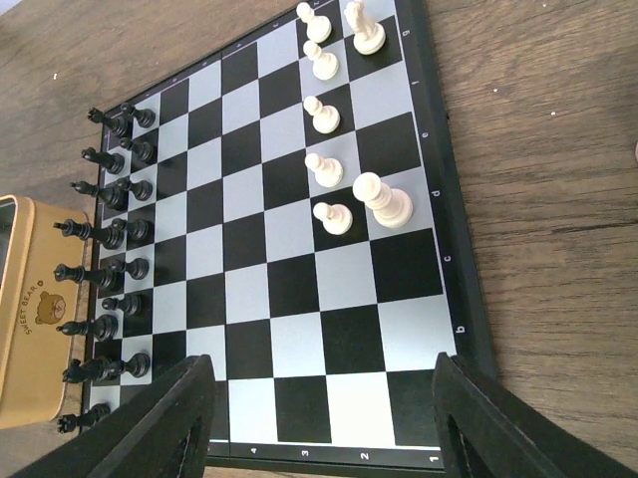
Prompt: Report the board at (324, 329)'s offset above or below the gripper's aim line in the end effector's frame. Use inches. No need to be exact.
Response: 2 in down.

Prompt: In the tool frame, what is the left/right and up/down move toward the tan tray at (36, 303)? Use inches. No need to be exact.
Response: 9 in to the left; 4 in down.

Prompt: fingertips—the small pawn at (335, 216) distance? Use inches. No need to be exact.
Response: 4 in.

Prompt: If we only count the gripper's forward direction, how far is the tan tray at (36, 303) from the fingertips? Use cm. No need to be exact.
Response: 18 cm.

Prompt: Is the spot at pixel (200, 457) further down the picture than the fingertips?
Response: Yes.

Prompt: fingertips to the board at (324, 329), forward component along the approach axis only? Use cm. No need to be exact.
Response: 9 cm.

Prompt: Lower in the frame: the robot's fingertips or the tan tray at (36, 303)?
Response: The robot's fingertips.

